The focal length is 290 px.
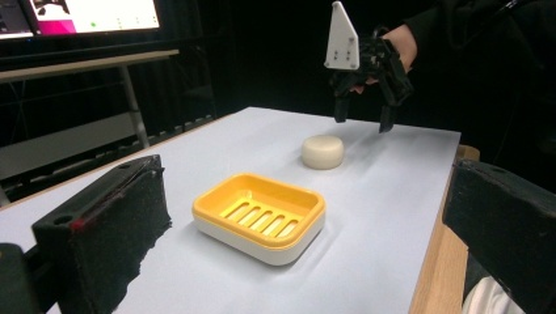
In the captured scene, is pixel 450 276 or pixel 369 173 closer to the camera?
pixel 450 276

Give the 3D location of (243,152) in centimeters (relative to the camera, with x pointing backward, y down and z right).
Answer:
(-51.5, -0.9, -6.3)

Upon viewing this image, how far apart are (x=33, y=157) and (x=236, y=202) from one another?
164.8cm

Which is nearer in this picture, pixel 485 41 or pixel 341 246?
pixel 341 246

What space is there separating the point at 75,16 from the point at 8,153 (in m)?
0.757

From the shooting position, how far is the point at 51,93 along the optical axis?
169.5 centimetres

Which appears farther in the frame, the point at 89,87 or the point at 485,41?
the point at 89,87

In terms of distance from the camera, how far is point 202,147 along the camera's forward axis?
0.554m

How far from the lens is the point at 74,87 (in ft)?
5.760

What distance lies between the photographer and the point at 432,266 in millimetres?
258

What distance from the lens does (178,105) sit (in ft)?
7.589

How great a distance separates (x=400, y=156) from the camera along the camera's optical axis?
457mm

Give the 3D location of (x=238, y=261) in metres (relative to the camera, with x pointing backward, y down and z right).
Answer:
(-0.277, 0.101, -0.039)

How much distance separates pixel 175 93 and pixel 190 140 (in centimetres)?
185.4

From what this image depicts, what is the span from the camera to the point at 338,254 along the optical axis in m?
0.276

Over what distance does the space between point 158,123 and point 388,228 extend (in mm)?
2255

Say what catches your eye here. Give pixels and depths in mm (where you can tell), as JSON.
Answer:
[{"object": "dish", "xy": [260, 216], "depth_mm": 326}, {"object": "soap", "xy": [324, 149], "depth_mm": 424}, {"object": "lit monitor", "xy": [92, 15]}]

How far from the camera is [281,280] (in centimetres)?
25.2
